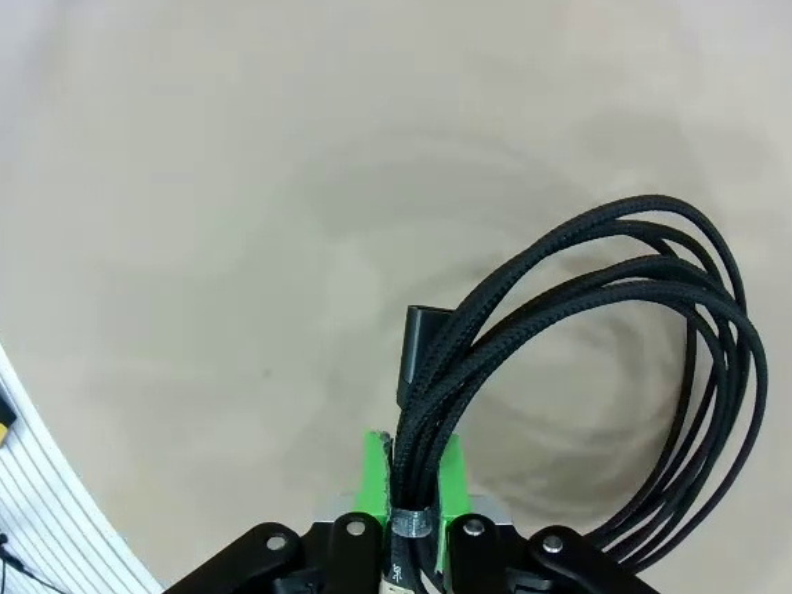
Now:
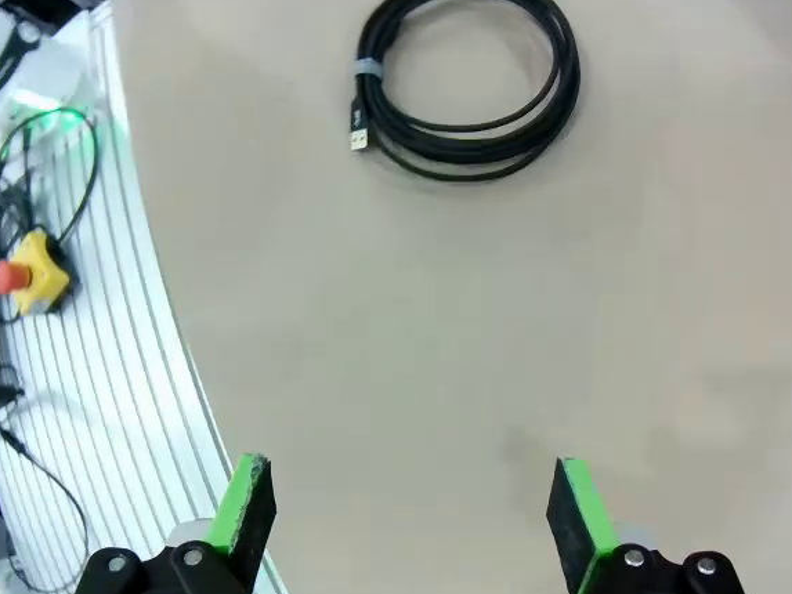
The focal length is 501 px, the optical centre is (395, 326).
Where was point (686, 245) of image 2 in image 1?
[761, 554]
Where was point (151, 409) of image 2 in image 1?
hidden
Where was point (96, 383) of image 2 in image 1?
[77, 522]
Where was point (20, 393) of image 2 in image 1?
[2, 538]
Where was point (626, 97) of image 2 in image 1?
[771, 406]
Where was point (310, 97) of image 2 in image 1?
[304, 404]
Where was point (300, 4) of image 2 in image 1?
[239, 184]
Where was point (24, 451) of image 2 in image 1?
[22, 564]
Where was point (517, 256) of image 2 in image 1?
out of view
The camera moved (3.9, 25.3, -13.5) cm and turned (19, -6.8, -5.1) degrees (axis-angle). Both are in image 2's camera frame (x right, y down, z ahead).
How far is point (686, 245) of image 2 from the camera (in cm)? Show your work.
In image 1: (761, 554)
Lens distortion: too large to triangulate
Depth by eye ≈ 26.1 cm
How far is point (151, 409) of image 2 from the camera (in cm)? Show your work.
In image 1: hidden, so can't triangulate
Depth by eye ≈ 50.0 cm
